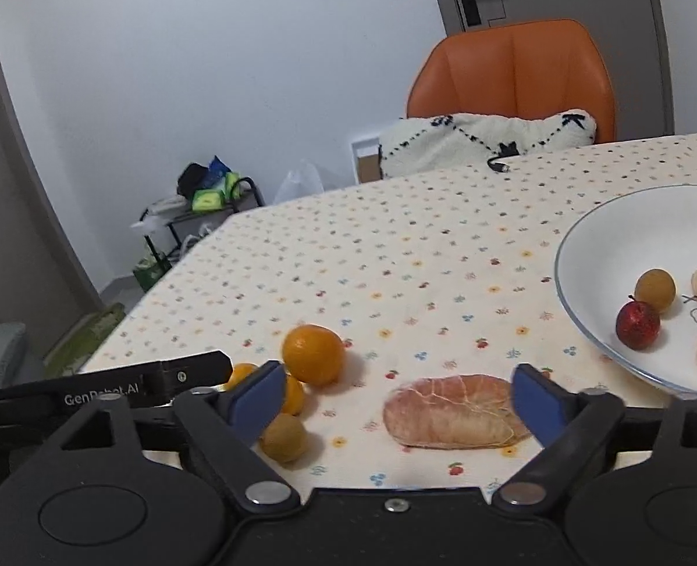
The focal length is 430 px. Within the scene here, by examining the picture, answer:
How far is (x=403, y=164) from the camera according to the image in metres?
0.873

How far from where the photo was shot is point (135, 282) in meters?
2.544

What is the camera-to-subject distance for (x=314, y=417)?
23.9cm

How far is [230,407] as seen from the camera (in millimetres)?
95

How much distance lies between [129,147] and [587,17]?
2235 mm

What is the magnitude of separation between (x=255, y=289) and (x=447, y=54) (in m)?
0.775

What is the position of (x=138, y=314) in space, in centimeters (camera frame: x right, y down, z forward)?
(-23.3, 3.6, 43.9)

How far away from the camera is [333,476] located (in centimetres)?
20.0

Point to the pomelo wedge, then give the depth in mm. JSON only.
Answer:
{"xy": [456, 411], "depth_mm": 193}

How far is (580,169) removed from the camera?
0.401 metres

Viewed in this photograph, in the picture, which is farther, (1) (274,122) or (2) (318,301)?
(1) (274,122)

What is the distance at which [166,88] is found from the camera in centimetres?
180.5

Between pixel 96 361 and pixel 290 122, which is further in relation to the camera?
pixel 290 122

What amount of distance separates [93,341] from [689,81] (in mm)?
3066

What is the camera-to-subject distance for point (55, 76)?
189.5cm

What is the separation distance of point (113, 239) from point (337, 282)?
8.392 ft

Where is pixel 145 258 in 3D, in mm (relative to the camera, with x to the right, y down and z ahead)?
(-1143, -124, 2253)

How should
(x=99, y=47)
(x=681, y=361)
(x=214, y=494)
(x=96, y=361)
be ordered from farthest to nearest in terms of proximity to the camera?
(x=99, y=47) → (x=96, y=361) → (x=681, y=361) → (x=214, y=494)
